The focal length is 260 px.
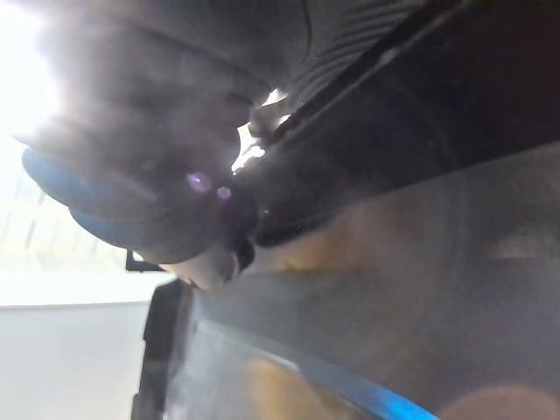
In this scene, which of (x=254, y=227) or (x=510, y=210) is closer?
(x=510, y=210)

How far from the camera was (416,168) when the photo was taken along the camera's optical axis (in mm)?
81

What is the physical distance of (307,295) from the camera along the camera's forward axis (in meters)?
0.110

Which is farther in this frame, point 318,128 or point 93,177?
point 318,128

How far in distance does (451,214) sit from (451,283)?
0.78 inches

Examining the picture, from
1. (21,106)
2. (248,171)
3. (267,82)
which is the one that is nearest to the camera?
(21,106)

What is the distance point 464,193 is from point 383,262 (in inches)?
1.19

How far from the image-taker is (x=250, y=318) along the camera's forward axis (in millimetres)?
141

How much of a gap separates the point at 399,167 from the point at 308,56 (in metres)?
0.043

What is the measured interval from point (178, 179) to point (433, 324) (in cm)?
7.9

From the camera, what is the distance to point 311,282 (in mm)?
109

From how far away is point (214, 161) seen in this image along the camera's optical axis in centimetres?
7.3

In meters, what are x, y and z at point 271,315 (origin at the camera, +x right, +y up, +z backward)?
(-0.001, -0.045, -0.126)

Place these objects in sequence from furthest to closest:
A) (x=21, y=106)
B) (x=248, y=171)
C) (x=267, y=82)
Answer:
(x=248, y=171) > (x=267, y=82) > (x=21, y=106)

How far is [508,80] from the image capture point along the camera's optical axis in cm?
5.2

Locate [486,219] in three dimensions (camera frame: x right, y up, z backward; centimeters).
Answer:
(5.4, 0.0, -6.7)

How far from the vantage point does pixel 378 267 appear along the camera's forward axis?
8.8cm

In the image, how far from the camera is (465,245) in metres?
0.070

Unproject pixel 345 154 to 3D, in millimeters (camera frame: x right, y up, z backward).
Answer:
(25, 23, -91)

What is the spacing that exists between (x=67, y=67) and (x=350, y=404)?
0.111 m

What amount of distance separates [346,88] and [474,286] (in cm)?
6.2

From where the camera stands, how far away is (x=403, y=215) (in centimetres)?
8.6
